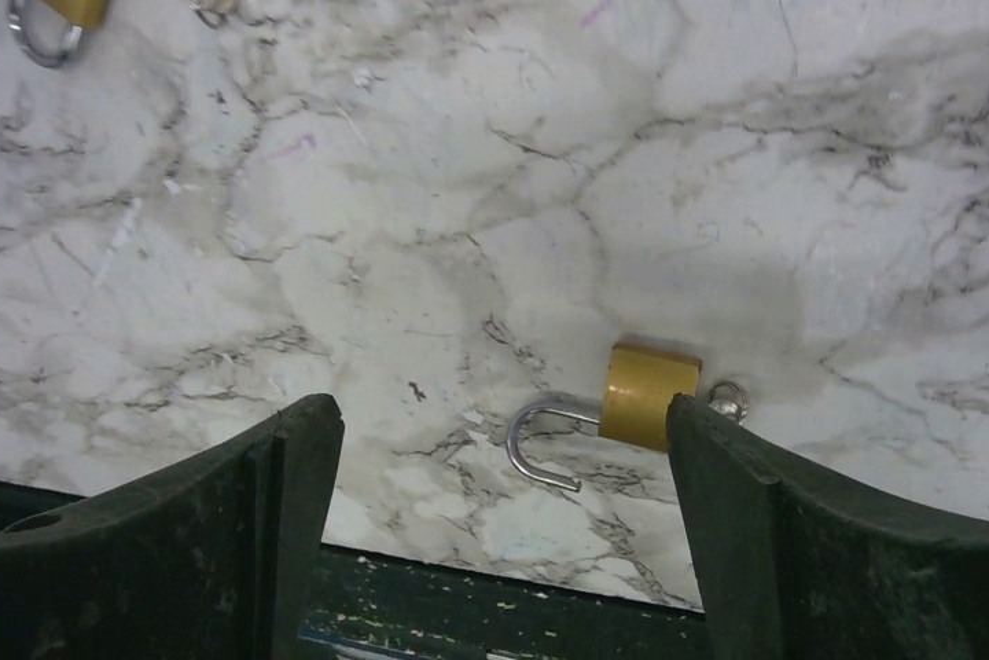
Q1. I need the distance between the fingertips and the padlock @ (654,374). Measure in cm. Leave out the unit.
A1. 7.9

